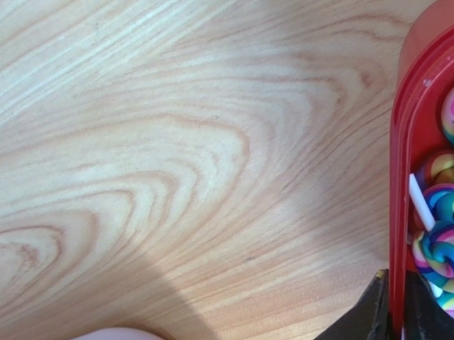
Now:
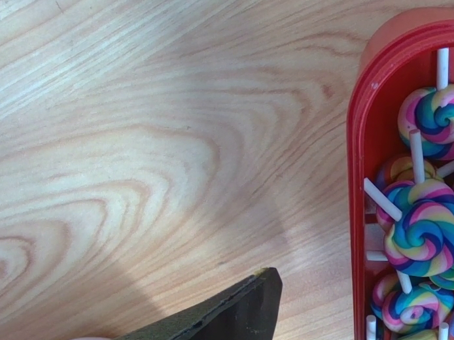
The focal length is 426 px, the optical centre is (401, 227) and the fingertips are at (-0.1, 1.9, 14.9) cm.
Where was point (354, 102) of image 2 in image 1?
[400, 98]
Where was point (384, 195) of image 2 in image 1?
[425, 199]
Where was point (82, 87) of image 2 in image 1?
[108, 74]
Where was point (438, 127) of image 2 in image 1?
out of view
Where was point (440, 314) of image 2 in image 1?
out of view
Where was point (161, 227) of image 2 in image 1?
[189, 220]
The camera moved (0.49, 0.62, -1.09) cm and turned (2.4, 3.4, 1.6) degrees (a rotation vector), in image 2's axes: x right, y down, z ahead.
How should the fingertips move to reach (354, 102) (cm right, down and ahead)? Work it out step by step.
Same point in image 1: (400, 98)
Lens distortion: small
Without the rotation = (400, 98) rotated by (-2.4, -3.4, -1.6) degrees = (372, 117)
Parallax in x = 372 − 354 = 18 px
Pixels from centre = 372 − 401 = -29 px
Depth = (focal length × move right − pixels from centre × move ahead) ÷ parallax = (426 × 0.49 − (-29) × (-1.09)) ÷ 18 = (208.74 − 31.61) ÷ 18 = 177.13 ÷ 18 = 9.8 cm
Right of the camera = (x − centre x) × depth ÷ focal length = (354 − 401) × 9.8 ÷ 426 = -1.1 cm
Down from the camera = (y − centre y) × depth ÷ focal length = (102 − 227) × 9.8 ÷ 426 = -2.9 cm
From the fingertips = (right, down, depth) − fingertips = (-1.1, -2.9, 9.8) − (-0.1, 1.9, 14.9) = (-1.0, -4.8, -5.1) cm
Is that point where the fingertips would close? no
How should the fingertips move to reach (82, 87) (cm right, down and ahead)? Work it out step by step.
Same point in image 1: (108, 74)
Lens distortion: small
Without the rotation = (108, 74) rotated by (-2.4, -3.4, -1.6) degrees = (70, 96)
Parallax in x = 70 − 82 = -12 px
Pixels from centre = 70 − 401 = -331 px
Depth = (focal length × move right − pixels from centre × move ahead) ÷ parallax = (426 × 0.49 − (-331) × (-1.09)) ÷ (-12) = (208.74 − 360.79) ÷ (-12) = -152.05 ÷ (-12) = 12.7 cm
Right of the camera ≈ -9.7 cm
Down from the camera ≈ -4.2 cm
From the fingertips = (right, down, depth) − fingertips = (-9.7, -4.2, 12.7) − (-0.1, 1.9, 14.9) = (-9.6, -6.1, -2.2) cm
Is that point where the fingertips would close? no
